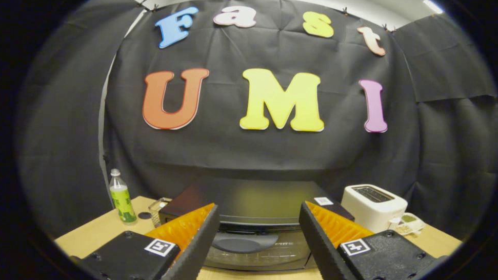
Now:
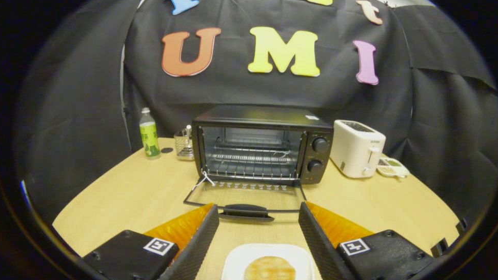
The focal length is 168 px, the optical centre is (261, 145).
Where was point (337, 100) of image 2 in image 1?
[344, 158]
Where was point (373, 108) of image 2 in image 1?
[380, 158]
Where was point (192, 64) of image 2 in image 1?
[175, 115]
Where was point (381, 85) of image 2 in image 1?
[389, 131]
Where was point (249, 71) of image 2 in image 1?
[241, 127]
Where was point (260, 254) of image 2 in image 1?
out of view
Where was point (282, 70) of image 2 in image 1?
[280, 125]
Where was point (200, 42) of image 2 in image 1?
[185, 86]
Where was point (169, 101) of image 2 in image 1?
[149, 158]
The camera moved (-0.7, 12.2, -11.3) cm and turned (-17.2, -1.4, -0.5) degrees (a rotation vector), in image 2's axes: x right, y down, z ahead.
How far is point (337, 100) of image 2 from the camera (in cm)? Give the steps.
In image 1: (344, 158)
Lens distortion: too large to triangulate
Estimated depth: about 75.0 cm
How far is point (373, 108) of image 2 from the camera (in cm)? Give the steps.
In image 1: (380, 158)
Lens distortion: too large to triangulate
Estimated depth: about 78.5 cm
